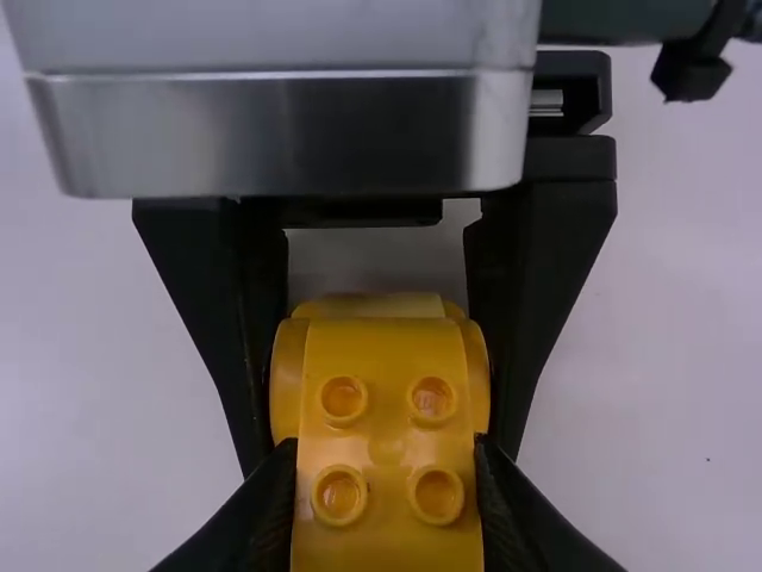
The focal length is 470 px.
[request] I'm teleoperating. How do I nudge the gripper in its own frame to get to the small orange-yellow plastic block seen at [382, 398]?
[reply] Left 0.001m; up 0.017m; back 0.000m.
